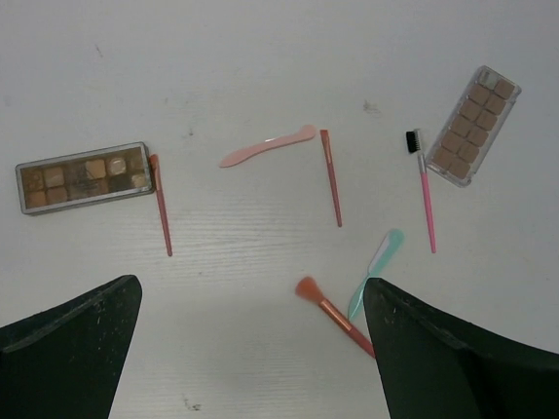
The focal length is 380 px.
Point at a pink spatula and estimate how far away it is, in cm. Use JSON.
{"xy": [268, 148], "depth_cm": 39.3}
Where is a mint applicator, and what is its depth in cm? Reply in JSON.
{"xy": [375, 265], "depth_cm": 39.0}
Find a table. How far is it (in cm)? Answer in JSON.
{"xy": [250, 58], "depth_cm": 40.4}
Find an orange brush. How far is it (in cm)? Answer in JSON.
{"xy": [331, 312], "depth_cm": 37.7}
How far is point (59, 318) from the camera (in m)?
0.098
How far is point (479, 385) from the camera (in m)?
0.070
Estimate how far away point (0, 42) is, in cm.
39.3
